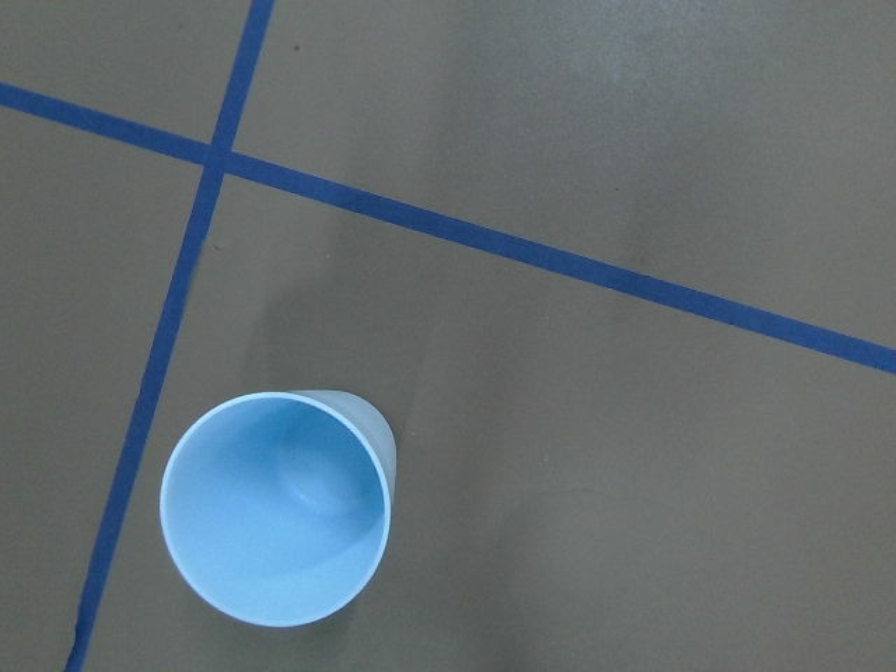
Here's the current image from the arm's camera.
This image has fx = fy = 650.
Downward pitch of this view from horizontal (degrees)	86°
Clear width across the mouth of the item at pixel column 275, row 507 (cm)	7.2 cm
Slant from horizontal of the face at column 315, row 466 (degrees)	1°
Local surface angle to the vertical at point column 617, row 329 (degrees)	90°
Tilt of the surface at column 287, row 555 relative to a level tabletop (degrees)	83°
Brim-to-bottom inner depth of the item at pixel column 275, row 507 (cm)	7.8 cm
